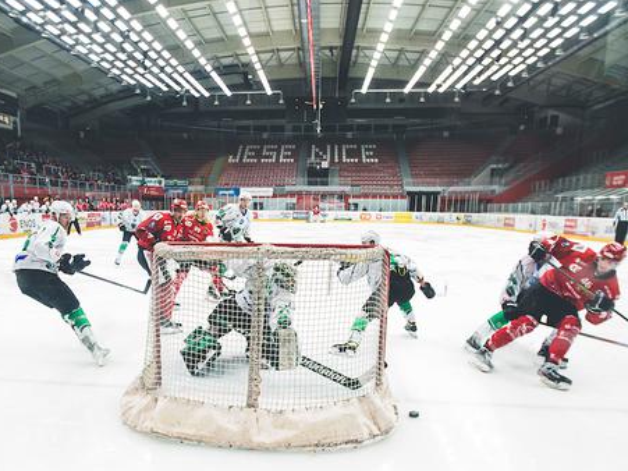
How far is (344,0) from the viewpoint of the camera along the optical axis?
18233mm

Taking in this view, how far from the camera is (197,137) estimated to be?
128 ft

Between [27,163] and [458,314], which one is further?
[27,163]

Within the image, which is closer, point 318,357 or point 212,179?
point 318,357

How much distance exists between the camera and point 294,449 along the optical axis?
211 cm

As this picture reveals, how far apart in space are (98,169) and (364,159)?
23462 millimetres

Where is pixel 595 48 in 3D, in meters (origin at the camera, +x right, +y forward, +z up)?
(14.28, 23.16, 9.65)

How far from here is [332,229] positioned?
818 inches

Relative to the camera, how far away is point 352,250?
2426mm

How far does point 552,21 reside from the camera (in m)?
17.1

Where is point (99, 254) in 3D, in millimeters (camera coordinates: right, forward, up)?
(-5653, 9702, -498)

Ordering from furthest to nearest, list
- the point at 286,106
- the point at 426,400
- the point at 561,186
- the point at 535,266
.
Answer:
the point at 286,106
the point at 561,186
the point at 535,266
the point at 426,400

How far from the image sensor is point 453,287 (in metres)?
6.94

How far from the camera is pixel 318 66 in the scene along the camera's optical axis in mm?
20823

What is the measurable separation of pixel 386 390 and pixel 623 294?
19.5ft

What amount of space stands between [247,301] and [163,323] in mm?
673

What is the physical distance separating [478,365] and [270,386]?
185cm

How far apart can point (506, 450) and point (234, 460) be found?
1.51m

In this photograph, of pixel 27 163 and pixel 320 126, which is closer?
pixel 27 163

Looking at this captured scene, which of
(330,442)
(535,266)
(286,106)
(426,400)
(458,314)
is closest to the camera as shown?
(330,442)

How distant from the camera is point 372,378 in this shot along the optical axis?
2910 millimetres

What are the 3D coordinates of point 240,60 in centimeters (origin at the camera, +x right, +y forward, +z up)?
(-468, 2424, 1068)

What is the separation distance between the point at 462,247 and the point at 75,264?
12086 millimetres
